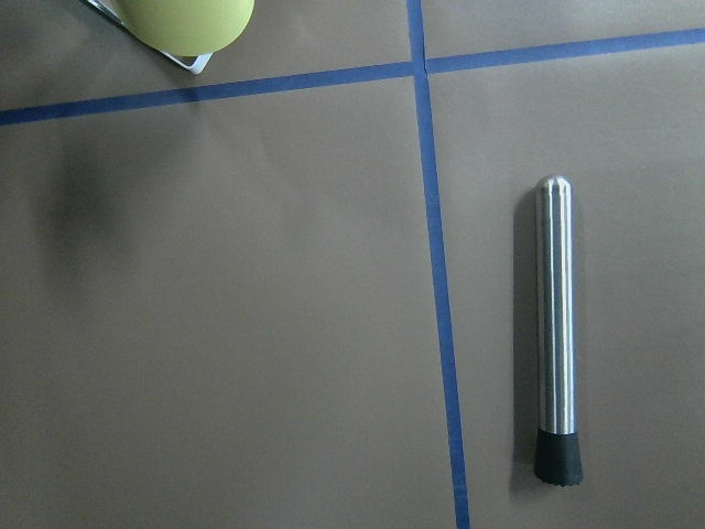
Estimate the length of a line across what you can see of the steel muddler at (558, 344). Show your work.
Physical size: about 20.7 cm
Edges: (558, 176), (558, 485)
Size in the image = 485 - 176 = 309 px
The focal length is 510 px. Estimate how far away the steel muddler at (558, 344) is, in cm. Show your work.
Depth = focal length * physical size / size in the image = 510 * 20.7 / 309 = 34.2 cm
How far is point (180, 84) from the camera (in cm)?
35.2
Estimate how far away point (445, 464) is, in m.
0.372
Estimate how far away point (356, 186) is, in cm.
35.6
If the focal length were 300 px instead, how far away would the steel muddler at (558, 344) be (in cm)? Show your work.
Depth = focal length * physical size / size in the image = 300 * 20.7 / 309 = 20.1 cm
